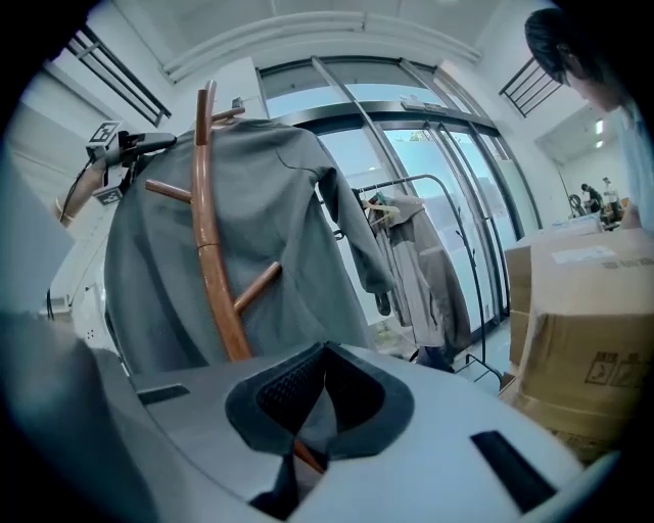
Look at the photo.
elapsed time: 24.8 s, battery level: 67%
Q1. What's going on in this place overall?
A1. A gripper is in the foreground of a bright room with tall windows, facing a grey top draped by a brown wooden stand with pegs. Behind it, more clothes hang on a dark metal rack. On the right, a dark-haired person stands near some cardboard boxes.

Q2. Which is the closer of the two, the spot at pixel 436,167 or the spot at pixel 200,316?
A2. The spot at pixel 200,316.

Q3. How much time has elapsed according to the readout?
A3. The elapsed time is 24.8 s.

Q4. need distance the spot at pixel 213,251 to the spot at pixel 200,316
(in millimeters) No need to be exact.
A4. Roughly 90 millimeters.

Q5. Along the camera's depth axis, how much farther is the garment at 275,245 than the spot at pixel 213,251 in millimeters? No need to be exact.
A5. Roughly 63 millimeters.

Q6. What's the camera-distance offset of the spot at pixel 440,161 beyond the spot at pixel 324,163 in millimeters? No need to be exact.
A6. Roughly 962 millimeters.

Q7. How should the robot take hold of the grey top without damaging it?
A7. Pinch a fold of the fabric gently and lift it clear of the wooden pegs before pulling it away.

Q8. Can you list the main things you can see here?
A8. Grey shirt, wooden stand, clothes rack, cardboard boxes, windows, a person

